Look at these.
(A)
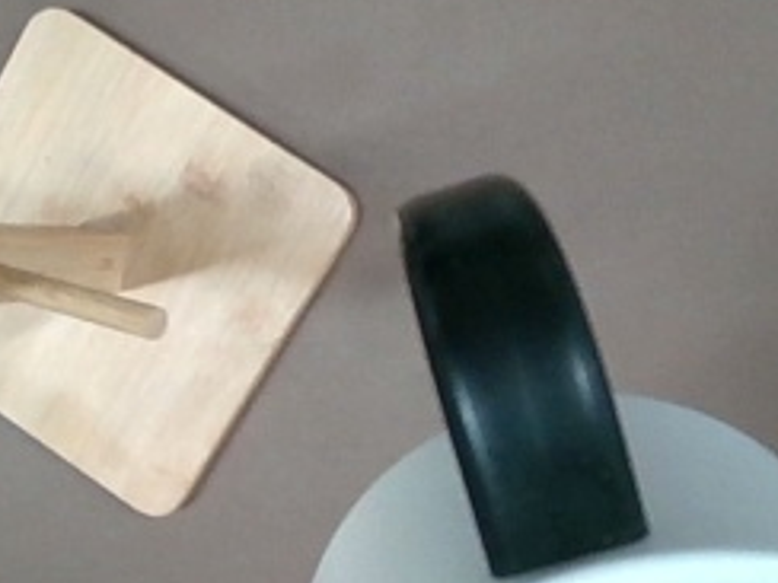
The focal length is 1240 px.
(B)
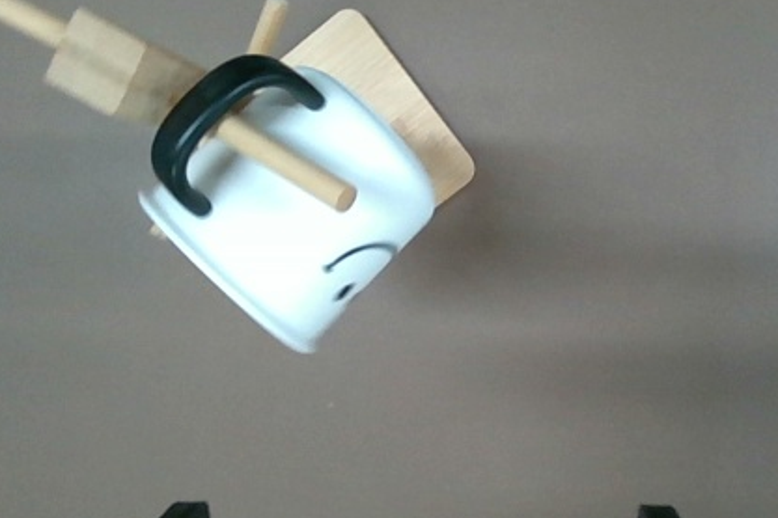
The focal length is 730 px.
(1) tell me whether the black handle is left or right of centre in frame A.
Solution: Right
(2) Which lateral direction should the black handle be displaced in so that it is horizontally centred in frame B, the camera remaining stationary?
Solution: Right
